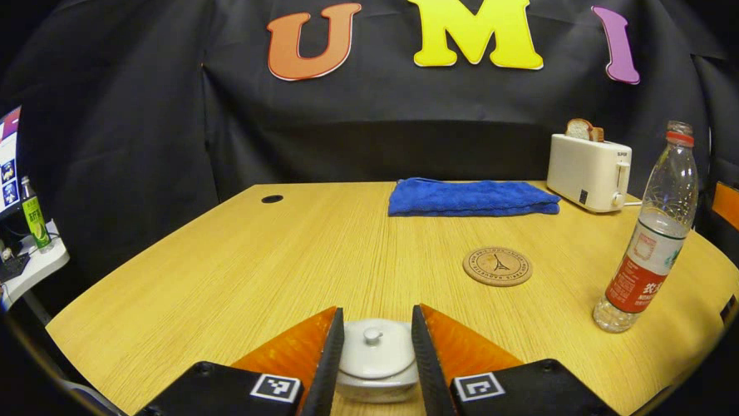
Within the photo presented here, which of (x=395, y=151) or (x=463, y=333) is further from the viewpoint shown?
(x=395, y=151)

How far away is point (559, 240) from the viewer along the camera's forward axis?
319 mm

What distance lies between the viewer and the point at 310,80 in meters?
0.644

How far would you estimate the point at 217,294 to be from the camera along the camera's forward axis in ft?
0.833

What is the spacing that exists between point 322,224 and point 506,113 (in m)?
0.516

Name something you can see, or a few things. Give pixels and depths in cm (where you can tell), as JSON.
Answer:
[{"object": "teapot lid", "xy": [375, 341], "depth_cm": 11.9}, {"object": "water bottle", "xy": [647, 240]}, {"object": "toaster", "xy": [589, 171], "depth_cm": 37.2}, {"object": "coaster", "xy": [497, 266], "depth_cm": 28.3}, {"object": "counter", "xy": [317, 247], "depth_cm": 37.0}, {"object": "blue cloth", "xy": [470, 195], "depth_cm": 47.7}]

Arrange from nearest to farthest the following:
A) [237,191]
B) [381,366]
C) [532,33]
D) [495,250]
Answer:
[381,366] → [495,250] → [532,33] → [237,191]

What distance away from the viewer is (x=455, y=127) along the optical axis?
1.941 feet

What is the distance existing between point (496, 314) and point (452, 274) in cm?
8.4

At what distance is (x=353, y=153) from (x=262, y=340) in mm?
577

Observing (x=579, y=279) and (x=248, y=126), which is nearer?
(x=579, y=279)

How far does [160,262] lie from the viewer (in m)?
0.305

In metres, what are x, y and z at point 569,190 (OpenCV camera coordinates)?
(0.429, -0.038, 0.445)

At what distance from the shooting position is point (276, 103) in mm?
677

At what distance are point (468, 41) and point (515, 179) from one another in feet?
1.410

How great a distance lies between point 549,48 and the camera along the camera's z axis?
1.414ft

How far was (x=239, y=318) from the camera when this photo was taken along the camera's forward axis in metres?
0.221

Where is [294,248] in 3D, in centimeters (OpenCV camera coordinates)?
(-11.0, 6.7, 37.1)
